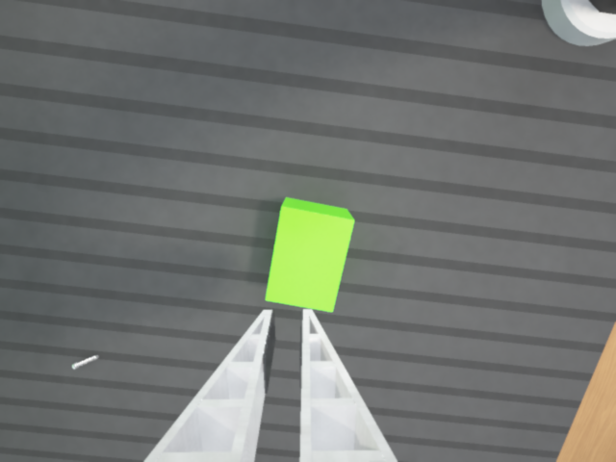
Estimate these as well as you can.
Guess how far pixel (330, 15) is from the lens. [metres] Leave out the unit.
0.241
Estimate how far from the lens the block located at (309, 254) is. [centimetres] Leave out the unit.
24.1
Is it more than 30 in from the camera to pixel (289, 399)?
No
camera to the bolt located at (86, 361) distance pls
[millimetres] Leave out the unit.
318
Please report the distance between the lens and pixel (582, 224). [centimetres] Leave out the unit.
28.4
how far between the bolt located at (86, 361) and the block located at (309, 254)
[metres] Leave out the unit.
0.276
